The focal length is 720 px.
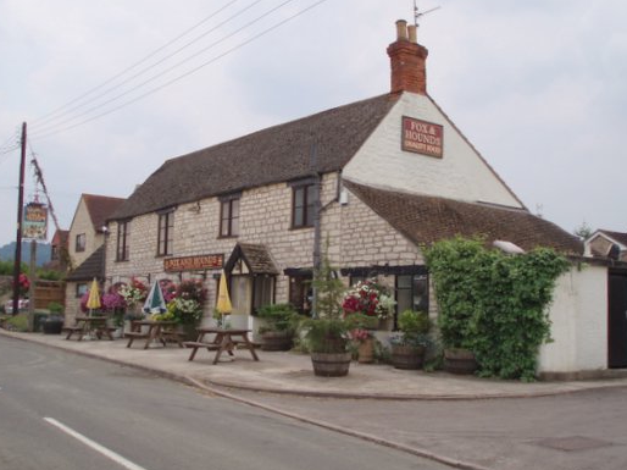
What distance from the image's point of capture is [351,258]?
64.6 ft

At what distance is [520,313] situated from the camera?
47.5ft

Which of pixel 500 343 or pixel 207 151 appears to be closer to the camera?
pixel 500 343

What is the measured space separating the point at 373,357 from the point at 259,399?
6210 mm

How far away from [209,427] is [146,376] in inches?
256

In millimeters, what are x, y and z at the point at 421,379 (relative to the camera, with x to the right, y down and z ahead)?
(2183, 2909, 14514)

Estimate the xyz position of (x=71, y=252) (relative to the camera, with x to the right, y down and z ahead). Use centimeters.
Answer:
(-1796, 126, 5312)

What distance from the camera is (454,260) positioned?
15873 millimetres

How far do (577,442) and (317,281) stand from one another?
689cm

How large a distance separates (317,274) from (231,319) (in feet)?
25.2

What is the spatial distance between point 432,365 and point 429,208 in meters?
6.32

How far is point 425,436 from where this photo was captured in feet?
29.8

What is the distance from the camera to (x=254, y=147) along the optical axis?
27.3 metres

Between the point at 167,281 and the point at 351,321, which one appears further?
the point at 167,281

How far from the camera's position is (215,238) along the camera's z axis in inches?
1016

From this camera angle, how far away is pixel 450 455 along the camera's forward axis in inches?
315

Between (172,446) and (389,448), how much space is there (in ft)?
8.32

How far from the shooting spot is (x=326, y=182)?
2107 centimetres

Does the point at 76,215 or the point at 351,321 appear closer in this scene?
the point at 351,321

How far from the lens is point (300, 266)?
21.5 meters

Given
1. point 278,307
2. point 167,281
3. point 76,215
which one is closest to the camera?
point 278,307

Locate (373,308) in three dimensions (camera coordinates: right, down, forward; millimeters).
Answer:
(1500, 1816, 17795)

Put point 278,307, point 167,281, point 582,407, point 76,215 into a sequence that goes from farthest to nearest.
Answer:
point 76,215 > point 167,281 > point 278,307 > point 582,407
